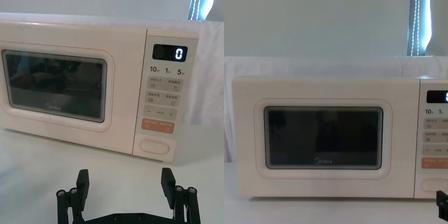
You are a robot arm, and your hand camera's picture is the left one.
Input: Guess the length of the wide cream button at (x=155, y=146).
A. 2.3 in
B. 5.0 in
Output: A
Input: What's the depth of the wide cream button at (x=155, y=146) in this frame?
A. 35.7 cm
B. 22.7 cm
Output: A
